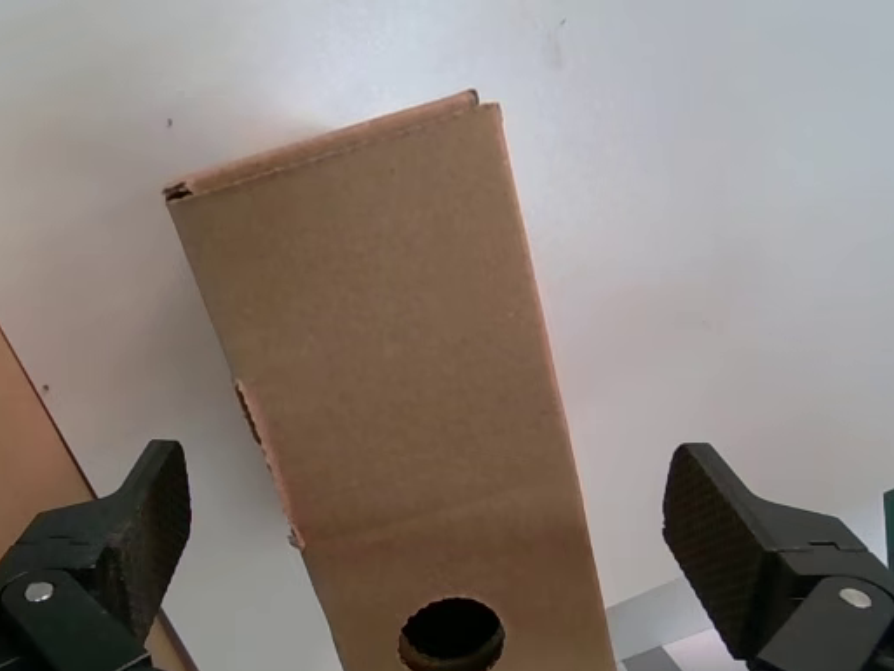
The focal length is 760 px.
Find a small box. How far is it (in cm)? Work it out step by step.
Position in the image: (392, 365)
Opposite edges: (286, 513), (567, 429)
Apparent size = √((567 - 286)² + (513 - 429)²) = 293 px
Real size ≈ 5.1 cm
Distance = focal length × real size / apparent size = 760 × 5.1 / 293 = 13.2 cm
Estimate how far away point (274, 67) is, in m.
0.326
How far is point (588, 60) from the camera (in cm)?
34.5
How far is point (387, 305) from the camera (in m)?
0.121
